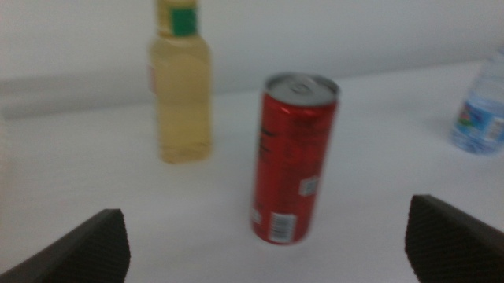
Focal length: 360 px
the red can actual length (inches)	5.9
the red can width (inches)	1.9
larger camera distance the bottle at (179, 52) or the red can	bottle
